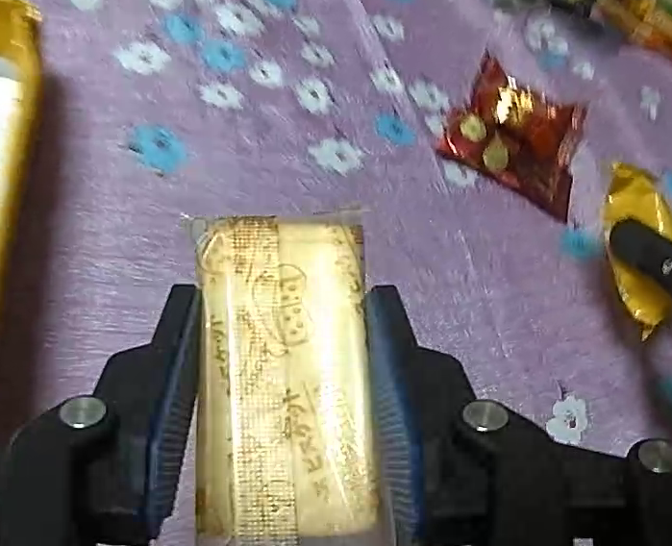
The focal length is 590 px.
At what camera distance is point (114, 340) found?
0.633ft

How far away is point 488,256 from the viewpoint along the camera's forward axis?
10.86 inches

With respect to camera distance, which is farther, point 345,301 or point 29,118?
point 29,118

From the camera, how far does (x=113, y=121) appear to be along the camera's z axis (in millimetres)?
248

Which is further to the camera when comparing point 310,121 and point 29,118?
point 310,121

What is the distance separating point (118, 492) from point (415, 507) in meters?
0.038

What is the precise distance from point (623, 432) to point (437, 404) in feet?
0.643

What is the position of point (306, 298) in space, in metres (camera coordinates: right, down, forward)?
(-0.006, 0.005, 0.118)

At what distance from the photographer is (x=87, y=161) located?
230mm

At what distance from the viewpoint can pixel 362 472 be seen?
0.347 feet

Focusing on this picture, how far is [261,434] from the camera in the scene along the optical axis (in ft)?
0.348

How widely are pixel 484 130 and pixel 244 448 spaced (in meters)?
0.249

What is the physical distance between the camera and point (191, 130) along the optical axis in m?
0.260

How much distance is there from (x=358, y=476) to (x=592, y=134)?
0.342 metres

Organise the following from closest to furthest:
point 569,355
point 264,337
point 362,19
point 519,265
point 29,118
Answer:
point 264,337 → point 29,118 → point 569,355 → point 519,265 → point 362,19

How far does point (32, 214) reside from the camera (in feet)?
0.678

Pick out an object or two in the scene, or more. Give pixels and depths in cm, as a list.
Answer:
- beige cracker packet [287,388]: 11.0 cm
- gold box [18,100]: 18.3 cm

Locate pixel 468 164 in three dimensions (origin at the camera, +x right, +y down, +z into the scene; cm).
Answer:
(7.1, -5.5, 30.6)
